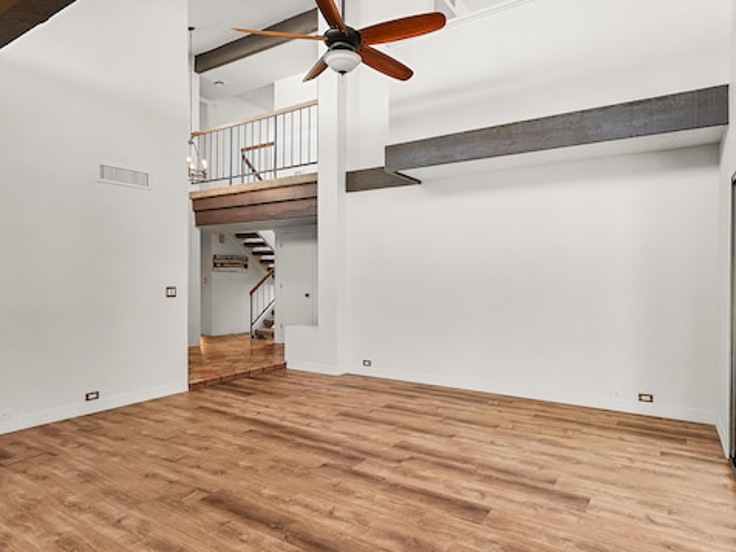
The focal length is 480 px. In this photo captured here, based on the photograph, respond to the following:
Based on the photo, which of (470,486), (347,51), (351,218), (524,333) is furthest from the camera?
(351,218)

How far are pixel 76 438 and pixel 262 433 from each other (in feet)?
5.00

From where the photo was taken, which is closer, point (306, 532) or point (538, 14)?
point (306, 532)

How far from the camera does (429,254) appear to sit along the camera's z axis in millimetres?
5876

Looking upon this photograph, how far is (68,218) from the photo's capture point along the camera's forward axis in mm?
4642

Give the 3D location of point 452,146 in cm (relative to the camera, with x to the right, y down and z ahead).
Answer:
(88, -134, 496)

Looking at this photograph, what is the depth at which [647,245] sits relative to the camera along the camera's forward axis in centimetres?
453

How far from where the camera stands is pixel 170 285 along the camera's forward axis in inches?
218

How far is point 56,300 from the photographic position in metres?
4.54

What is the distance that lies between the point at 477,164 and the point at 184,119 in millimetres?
3417

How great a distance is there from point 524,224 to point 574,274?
0.76 metres

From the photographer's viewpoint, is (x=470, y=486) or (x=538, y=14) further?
(x=538, y=14)

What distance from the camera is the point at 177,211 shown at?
18.3ft

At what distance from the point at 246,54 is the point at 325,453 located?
24.0ft

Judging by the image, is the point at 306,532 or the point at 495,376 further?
the point at 495,376

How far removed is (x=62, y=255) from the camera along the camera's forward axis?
459 centimetres

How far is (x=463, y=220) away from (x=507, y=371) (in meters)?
1.83

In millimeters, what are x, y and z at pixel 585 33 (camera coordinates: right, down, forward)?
(2056, -2292, 4516)

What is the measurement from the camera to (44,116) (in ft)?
14.8

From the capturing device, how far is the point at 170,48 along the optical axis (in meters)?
5.55

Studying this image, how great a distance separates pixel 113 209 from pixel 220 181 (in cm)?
539

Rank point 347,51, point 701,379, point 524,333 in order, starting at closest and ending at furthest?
point 347,51 → point 701,379 → point 524,333

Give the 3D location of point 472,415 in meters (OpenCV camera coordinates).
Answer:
(1.02, 1.35, 4.57)
